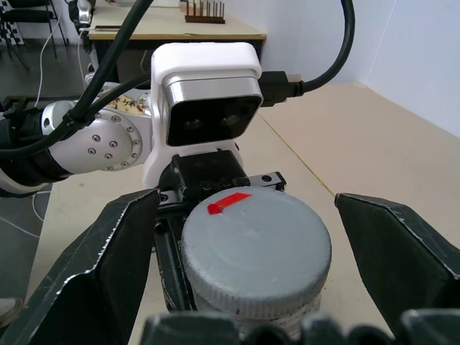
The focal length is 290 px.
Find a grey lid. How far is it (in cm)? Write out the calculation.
Pixel: (255, 248)
Endpoints: (182, 252), (330, 252)
Size in the image = 330 - 182 = 148 px
Actual size ≈ 4.7 cm
Depth = focal length × actual size / size in the image = 290 × 4.7 / 148 = 9.2 cm
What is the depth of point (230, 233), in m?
0.092
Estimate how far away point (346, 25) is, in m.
0.137
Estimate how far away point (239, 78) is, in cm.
12.0
